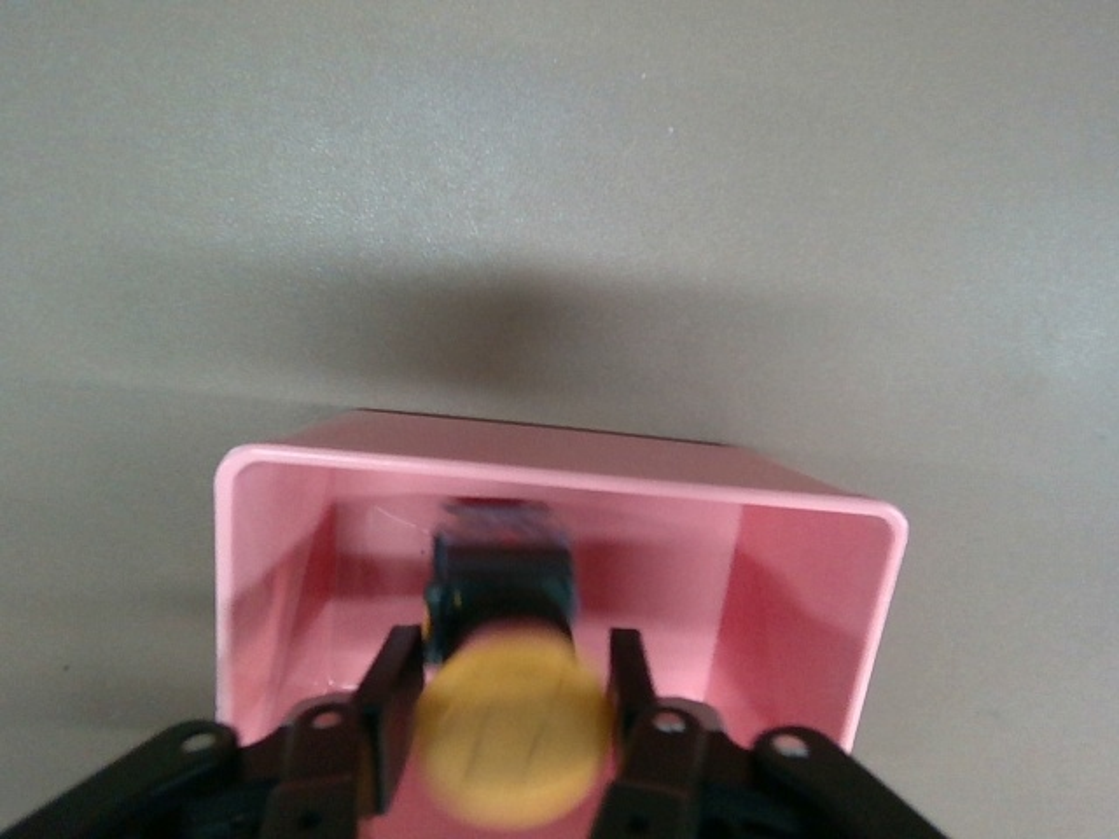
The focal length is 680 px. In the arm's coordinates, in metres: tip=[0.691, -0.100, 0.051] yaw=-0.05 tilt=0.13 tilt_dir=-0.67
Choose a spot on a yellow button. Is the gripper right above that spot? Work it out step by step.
Yellow button: at (511, 747)
Spot straight below the gripper: (519, 668)
Gap right in the image ≈ -0.003 m
Gap up in the image ≈ 0.004 m
Image right, in the arm's axes = (cos(yaw), sin(yaw)) = (cos(-0.05), sin(-0.05)) = (0.999, -0.050)
Image up, in the arm's axes = (-sin(yaw), cos(yaw)) = (0.050, 0.999)
Move = gap right · image right + gap up · image up = -0.003 · (0.999, -0.050) + 0.004 · (0.050, 0.999) = (-0.003, 0.004) m
Target = tip + move = (0.691, -0.100) + (-0.003, 0.004) = (0.688, -0.096) m
Length of the move = √((-0.003)² + 0.004²) = 0.005 m
Lined up (within 0.02 m)? 0.005 < 0.02, so yes
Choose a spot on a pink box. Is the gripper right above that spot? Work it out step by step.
Pink box: at (752, 572)
Spot straight below the gripper: (519, 668)
Gap right in the image ≈ 0.075 m
Gap up in the image ≈ 0.002 m
Image right, in the arm's axes = (cos(yaw), sin(yaw)) = (cos(-0.05), sin(-0.05)) = (0.999, -0.050)
Image up, in the arm's axes = (-sin(yaw), cos(yaw)) = (0.050, 0.999)
Move = gap right · image right + gap up · image up = 0.075 · (0.999, -0.050) + 0.002 · (0.050, 0.999) = (0.075, -0.002) m
Target = tip + move = (0.691, -0.100) + (0.075, -0.002) = (0.766, -0.102) m
Length of the move = √(0.075² + (-0.002)²) = 0.075 m
Lined up (within 0.02 m)? 0.075 ≥ 0.02, so no
